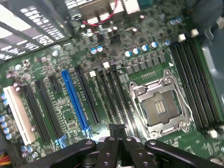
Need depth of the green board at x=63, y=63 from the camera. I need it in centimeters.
21 cm
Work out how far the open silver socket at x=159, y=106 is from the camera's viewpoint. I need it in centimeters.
21 cm
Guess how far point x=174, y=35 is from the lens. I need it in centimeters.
20 cm
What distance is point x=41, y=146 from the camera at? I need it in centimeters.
21 cm
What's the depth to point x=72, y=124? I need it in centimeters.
21 cm
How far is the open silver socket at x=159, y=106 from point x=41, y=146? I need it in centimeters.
19 cm
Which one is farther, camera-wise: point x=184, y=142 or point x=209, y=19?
Point x=184, y=142
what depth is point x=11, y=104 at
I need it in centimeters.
19 cm
